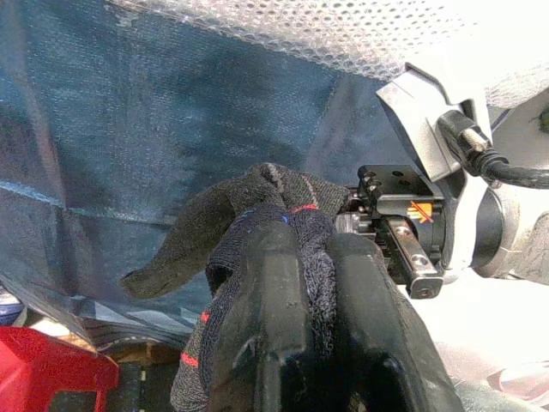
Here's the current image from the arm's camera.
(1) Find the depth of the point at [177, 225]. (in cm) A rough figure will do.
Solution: 18
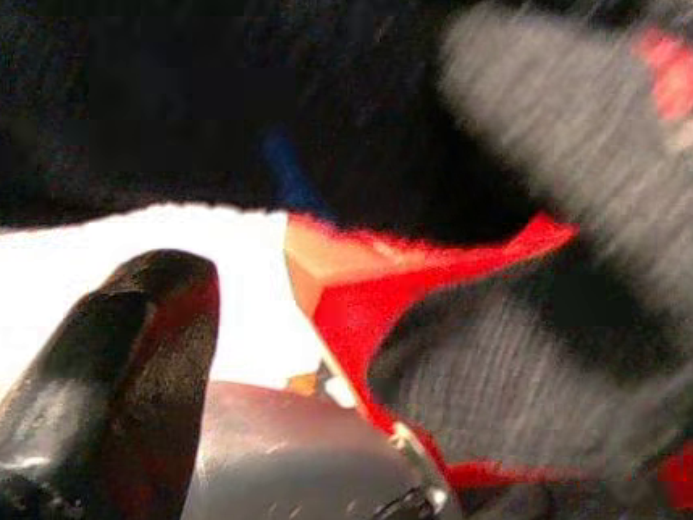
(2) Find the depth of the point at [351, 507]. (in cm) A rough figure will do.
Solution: 33
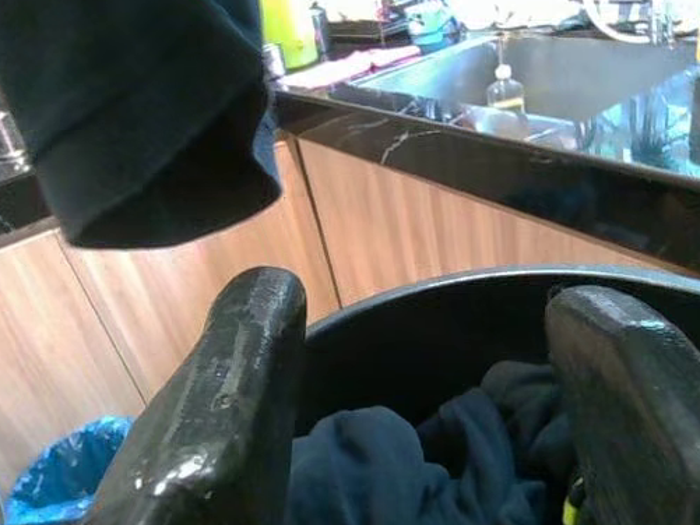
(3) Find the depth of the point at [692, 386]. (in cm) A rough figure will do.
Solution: 6
